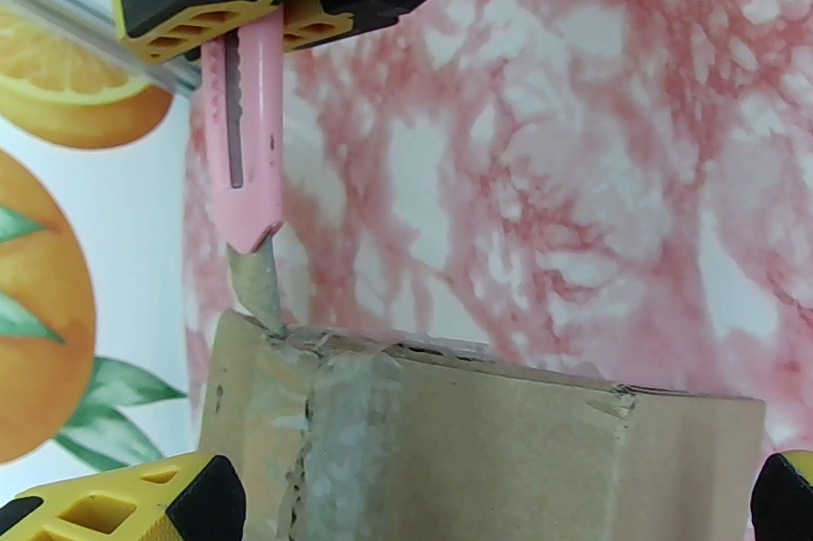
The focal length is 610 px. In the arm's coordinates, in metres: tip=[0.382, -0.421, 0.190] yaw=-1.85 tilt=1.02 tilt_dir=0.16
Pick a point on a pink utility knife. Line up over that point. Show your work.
Pink utility knife: pixel (252, 133)
Going straight down, the gripper lands at: (709, 443)
Error right in the picture ≈ -0.052 m
Error up in the picture ≈ 0.076 m
Picture right, in the arm's axes = (cos(yaw), sin(yaw)) = (cos(-1.85), sin(-1.85)) = (-0.276, -0.961)
Picture up, in the arm's axes = (-sin(yaw), cos(yaw)) = (0.961, -0.276)
Move = error right × picture right + error up × picture up = -0.052 × (-0.276, -0.961) + 0.076 × (0.961, -0.276) = (0.087, 0.029) m
New position = tip + move = (0.382, -0.421) + (0.087, 0.029) = (0.469, -0.392) m
Distance to move = √(0.087² + 0.029²) = 0.092 m
Lined up before moving (within 0.02 m)? 0.092 ≥ 0.02, so no
